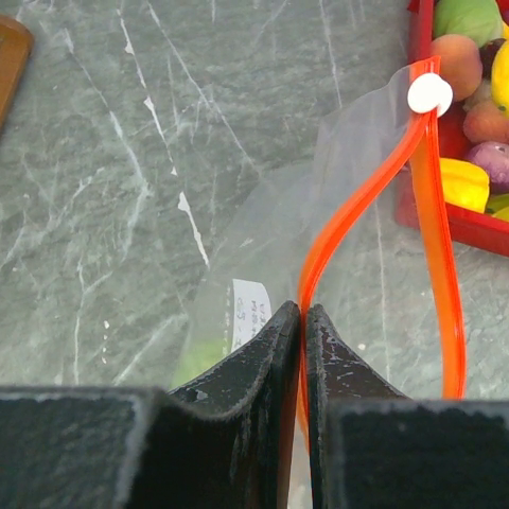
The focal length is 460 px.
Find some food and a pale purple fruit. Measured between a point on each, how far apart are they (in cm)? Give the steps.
Food: pixel (455, 47), depth ≈ 55.2 cm
Pale purple fruit: pixel (498, 158), depth ≈ 52.8 cm
Gap across the image ≈ 14.7 cm
Depth gap = 55.2 - 52.8 = 2.4 cm
Straight-line distance = sqrt(gap across the image^2 + depth gap^2) = sqrt(14.7^2 + 2.4^2) = 14.9 cm
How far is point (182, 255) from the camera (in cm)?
43.8
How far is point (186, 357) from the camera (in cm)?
40.7
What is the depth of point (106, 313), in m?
0.398
